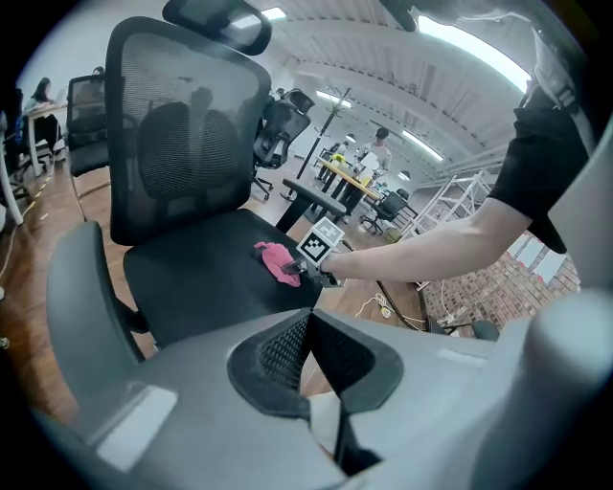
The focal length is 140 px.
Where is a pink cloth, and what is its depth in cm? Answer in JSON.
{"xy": [275, 256], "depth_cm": 41.7}
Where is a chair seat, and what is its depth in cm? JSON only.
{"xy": [196, 279], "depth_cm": 28.2}
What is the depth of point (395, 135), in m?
3.44
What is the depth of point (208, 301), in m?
0.26
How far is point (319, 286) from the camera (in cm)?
43.5
